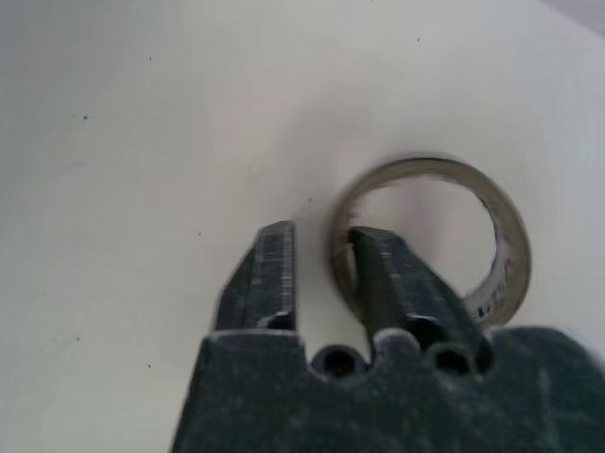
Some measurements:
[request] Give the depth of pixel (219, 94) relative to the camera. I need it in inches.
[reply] 4.6 in
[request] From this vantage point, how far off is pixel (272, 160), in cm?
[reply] 11.7 cm
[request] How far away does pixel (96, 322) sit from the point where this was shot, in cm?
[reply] 10.3 cm
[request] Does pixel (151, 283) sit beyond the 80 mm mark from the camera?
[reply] Yep
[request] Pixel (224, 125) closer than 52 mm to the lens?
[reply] Nope
